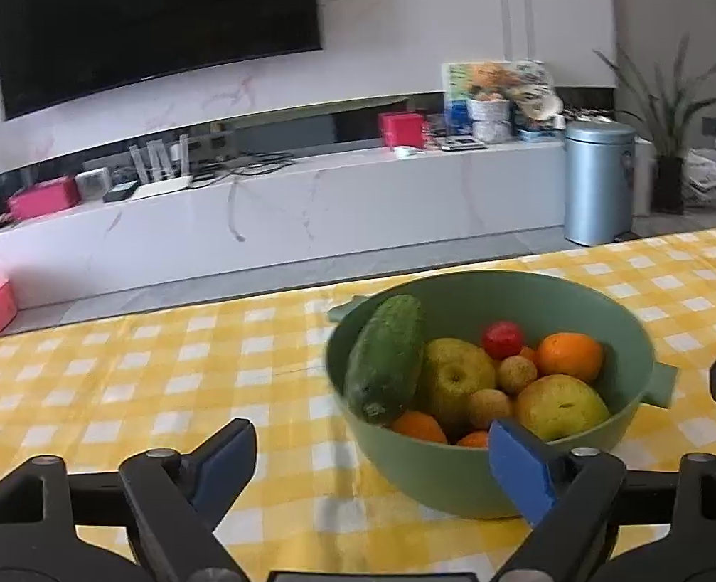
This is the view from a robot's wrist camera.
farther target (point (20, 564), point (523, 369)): point (523, 369)
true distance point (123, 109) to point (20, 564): 1997 millimetres
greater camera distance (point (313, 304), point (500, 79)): point (500, 79)
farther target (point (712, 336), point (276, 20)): point (276, 20)
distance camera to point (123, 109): 1738 millimetres
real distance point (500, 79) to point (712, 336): 1645 millimetres
